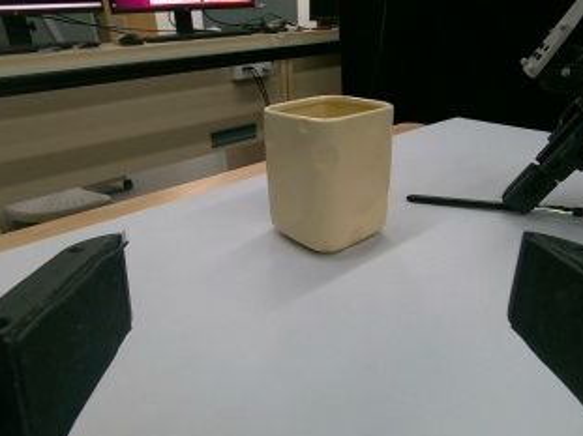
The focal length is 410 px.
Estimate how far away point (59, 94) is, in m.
1.26
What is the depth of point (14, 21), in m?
1.52
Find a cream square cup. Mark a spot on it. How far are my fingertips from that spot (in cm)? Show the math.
Where the fingertips would meet: at (309, 251), depth: about 11.4 cm
Cream square cup: at (330, 130), depth: about 27.5 cm
Ahead = object depth - fingertip depth = 27.5 - 11.4 = 16.1 cm
Right of the fingertips: about 2.9 cm
Down from the fingertips: about -7.1 cm
Total distance = sqrt(ahead^2 + right^2 + down^2) = sqrt(16.1^2 + 2.9^2 + (-7.1)^2) = 17.8 cm
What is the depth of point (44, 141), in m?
1.28
